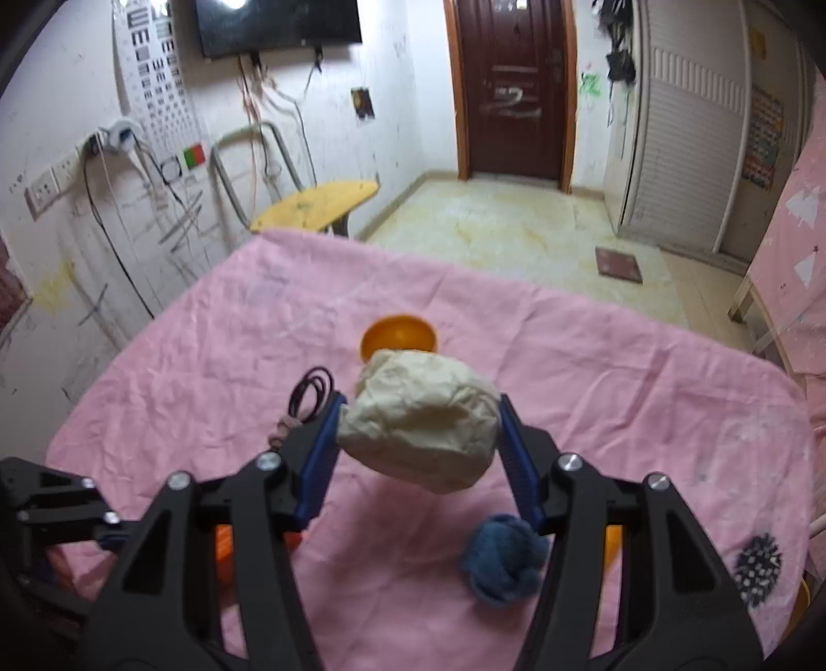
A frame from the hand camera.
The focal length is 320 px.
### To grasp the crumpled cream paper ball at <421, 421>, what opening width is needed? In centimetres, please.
Roughly 4.9 centimetres.

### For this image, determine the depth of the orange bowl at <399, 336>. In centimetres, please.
Roughly 17.5 centimetres.

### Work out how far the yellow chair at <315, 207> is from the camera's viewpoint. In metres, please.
Roughly 0.885 metres.

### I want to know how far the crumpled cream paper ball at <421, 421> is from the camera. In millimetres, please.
Roughly 92 millimetres.

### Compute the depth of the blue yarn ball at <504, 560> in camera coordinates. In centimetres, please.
Roughly 8.3 centimetres.

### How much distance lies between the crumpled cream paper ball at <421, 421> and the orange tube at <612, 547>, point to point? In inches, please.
Roughly 3.9 inches.

